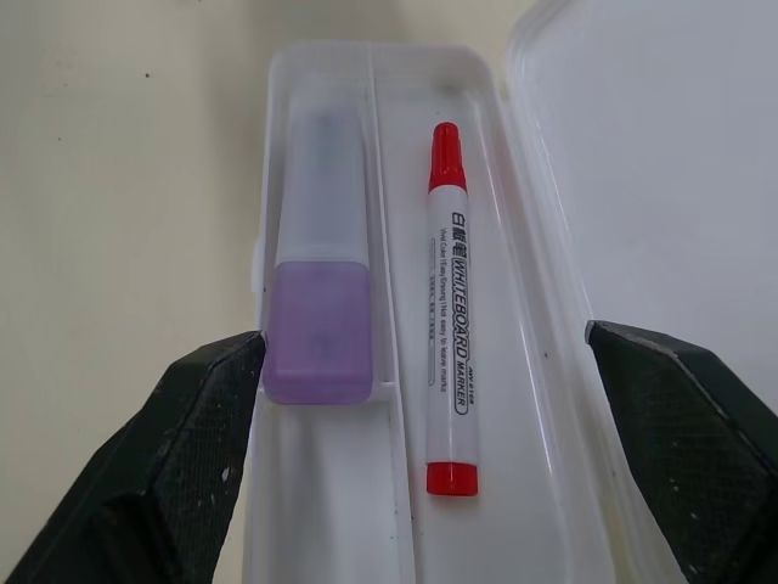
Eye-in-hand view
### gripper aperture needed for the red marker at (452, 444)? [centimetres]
1.2 cm.

